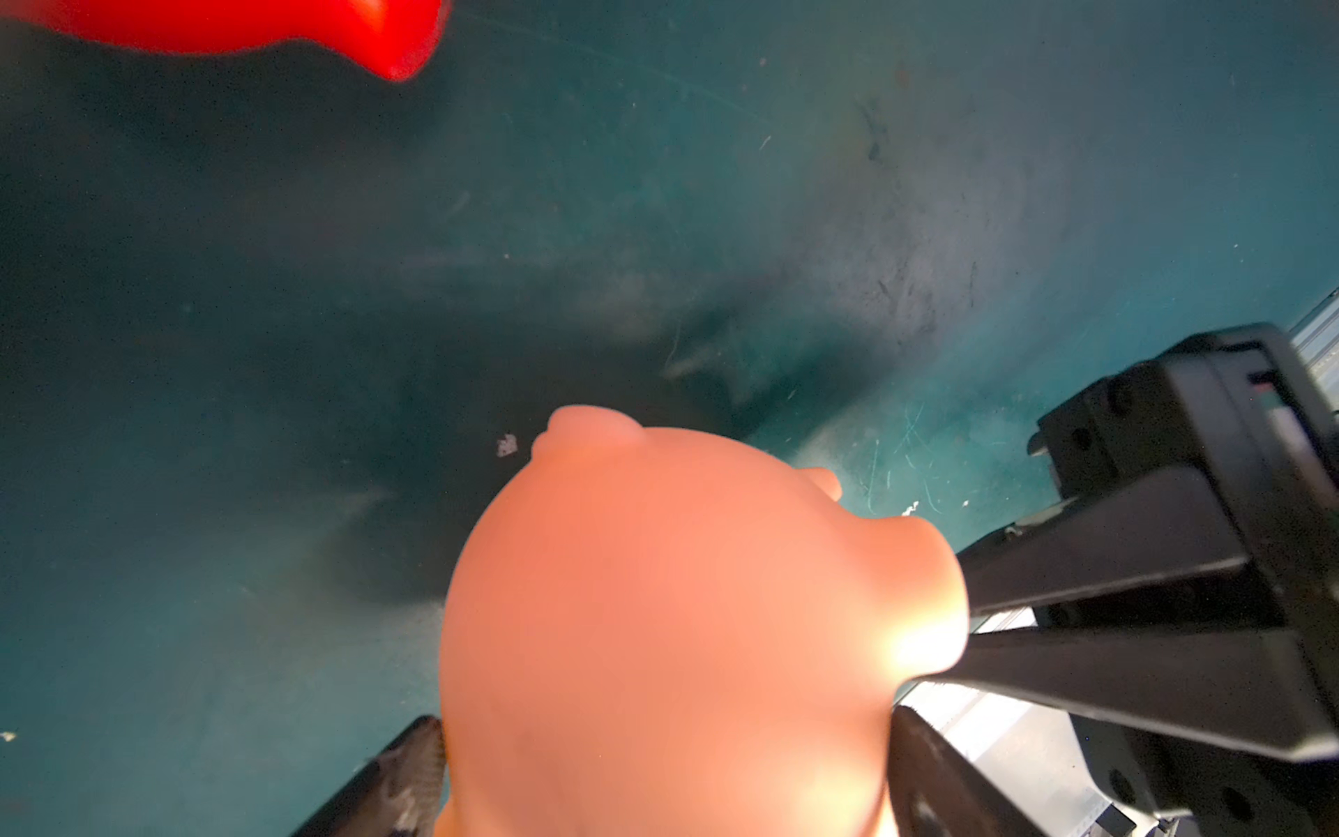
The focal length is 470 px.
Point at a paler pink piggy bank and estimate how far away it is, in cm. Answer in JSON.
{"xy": [690, 629], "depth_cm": 7.5}
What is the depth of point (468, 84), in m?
0.105
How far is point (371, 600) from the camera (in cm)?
13.5
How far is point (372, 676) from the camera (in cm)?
14.2
